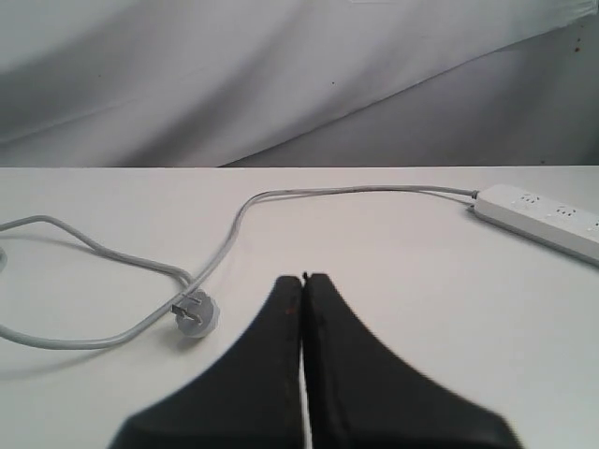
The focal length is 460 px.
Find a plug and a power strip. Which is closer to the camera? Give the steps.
Plug: at (197, 312), depth ≈ 37.3 cm
Power strip: at (566, 228), depth ≈ 51.6 cm
Depths: 37.3 < 51.6
Answer: plug
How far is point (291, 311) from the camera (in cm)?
9.4
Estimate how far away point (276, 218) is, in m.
0.571
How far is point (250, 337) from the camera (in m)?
0.084
